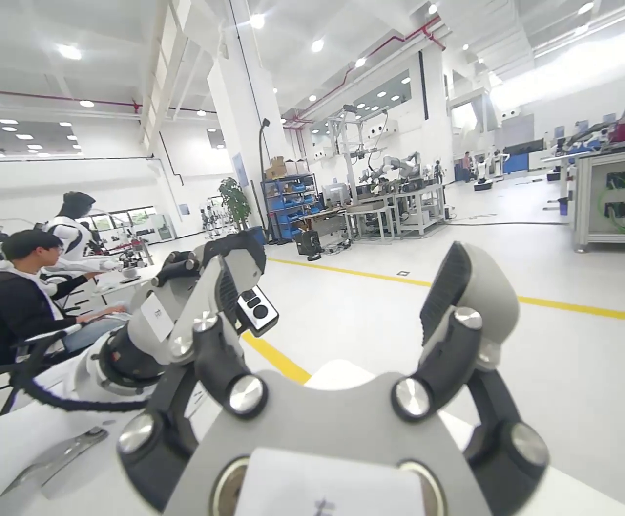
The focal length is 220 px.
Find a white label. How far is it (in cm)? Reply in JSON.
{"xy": [283, 483], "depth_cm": 4.2}
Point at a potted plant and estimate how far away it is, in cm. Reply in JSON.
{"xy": [233, 196], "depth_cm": 503.2}
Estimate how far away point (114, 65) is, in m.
4.996
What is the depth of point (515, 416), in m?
0.062
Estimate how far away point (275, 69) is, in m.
5.404
